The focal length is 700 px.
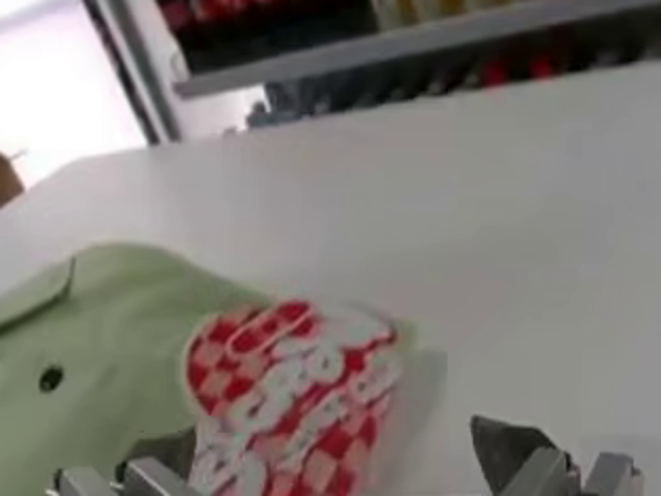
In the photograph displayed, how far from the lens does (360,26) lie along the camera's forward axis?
1.189 m

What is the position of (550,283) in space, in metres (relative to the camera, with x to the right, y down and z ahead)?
(0.106, 0.018, 0.338)

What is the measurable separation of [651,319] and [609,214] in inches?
3.56

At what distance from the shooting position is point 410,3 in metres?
1.127

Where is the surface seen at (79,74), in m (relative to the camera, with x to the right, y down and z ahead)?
(-0.880, -0.603, 2.469)

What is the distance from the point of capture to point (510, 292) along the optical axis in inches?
13.46

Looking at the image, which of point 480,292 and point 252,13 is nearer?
point 480,292

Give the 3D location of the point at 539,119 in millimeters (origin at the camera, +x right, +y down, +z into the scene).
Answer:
(146, -89, 497)

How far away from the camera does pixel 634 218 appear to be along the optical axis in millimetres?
359

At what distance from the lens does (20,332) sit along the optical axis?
0.369 m

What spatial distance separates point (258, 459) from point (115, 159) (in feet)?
1.920

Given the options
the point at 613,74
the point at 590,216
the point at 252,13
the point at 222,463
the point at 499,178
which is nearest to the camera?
the point at 222,463

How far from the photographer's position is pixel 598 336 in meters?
0.296

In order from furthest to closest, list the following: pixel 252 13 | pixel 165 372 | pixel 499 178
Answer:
pixel 252 13 → pixel 499 178 → pixel 165 372

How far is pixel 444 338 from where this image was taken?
32.9 cm

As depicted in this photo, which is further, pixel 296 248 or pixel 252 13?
pixel 252 13

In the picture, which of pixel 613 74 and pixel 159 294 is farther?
pixel 613 74

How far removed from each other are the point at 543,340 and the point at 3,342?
27.6 cm

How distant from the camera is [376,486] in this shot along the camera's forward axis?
0.266m

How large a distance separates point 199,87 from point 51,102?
57.58 inches

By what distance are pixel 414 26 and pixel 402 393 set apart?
929 mm

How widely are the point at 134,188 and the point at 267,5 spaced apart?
67.2cm

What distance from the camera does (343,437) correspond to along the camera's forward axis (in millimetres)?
276
